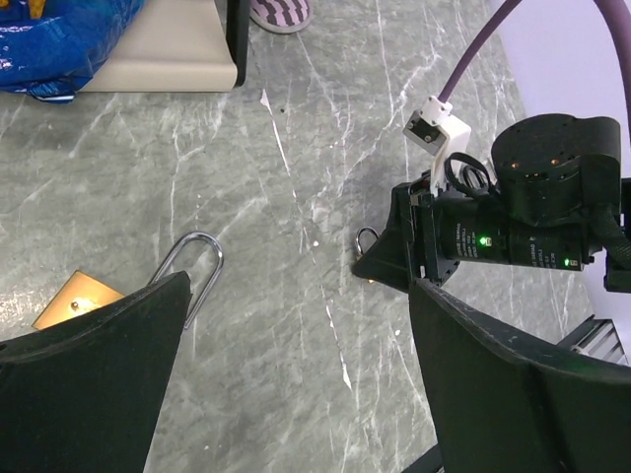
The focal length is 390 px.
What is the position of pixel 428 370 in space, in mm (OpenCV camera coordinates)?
(36, 42, 122)

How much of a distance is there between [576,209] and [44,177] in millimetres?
374

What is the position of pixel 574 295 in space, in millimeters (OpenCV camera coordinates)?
(478, 103, 701)

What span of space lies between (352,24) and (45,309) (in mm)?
489

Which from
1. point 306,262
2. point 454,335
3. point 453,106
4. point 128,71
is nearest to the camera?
point 454,335

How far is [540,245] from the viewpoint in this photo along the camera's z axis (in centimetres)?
28.6

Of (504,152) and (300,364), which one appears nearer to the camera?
(504,152)

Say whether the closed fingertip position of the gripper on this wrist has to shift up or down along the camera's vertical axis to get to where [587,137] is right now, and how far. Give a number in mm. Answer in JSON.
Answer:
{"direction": "up", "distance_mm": 79}

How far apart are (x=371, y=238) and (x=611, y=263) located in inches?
9.29

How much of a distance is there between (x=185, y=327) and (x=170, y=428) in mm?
75

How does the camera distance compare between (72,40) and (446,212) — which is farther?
(446,212)

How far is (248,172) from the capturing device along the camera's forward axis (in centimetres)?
38.0

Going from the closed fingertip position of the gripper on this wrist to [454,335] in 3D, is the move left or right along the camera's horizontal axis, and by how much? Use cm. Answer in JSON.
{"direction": "right", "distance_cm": 4.3}

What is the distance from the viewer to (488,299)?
0.551 meters

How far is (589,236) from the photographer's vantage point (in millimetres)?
272

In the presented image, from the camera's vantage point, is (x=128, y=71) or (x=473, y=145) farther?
(x=473, y=145)

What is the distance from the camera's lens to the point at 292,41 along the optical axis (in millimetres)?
451

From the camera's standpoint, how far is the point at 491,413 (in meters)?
0.079

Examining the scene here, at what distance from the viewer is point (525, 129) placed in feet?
0.839

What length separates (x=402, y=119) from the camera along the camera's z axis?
53.4 centimetres

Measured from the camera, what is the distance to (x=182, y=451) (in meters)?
0.292

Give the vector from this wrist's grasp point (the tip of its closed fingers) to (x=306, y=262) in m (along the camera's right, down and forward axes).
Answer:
(-0.002, 0.006, 0.243)

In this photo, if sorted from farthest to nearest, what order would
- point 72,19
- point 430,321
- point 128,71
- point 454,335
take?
point 128,71 > point 72,19 > point 430,321 > point 454,335

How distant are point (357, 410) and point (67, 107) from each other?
374 mm

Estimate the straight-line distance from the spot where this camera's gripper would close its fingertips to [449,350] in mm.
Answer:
63

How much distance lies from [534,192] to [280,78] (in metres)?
0.297

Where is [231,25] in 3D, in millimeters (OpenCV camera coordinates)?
(-77, -200, 357)
